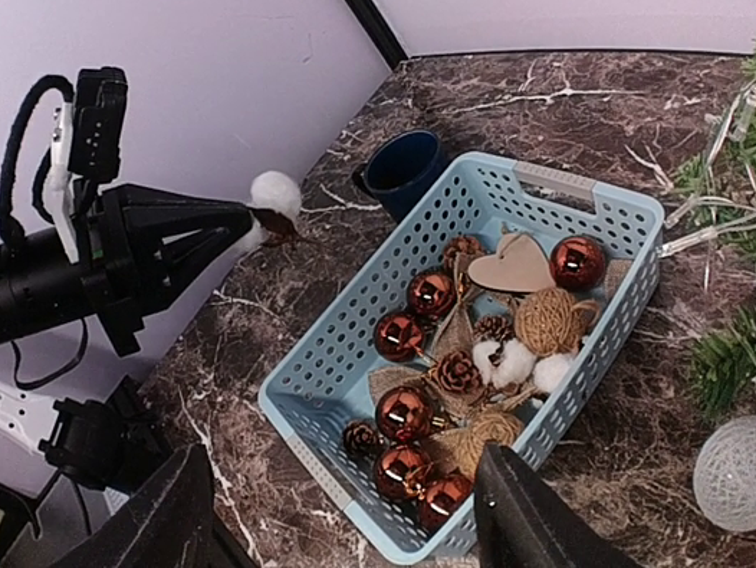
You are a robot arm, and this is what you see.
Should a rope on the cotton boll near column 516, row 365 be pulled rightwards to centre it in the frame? no
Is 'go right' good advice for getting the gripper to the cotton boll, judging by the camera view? yes
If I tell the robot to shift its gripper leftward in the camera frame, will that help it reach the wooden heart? no
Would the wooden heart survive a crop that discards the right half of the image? no
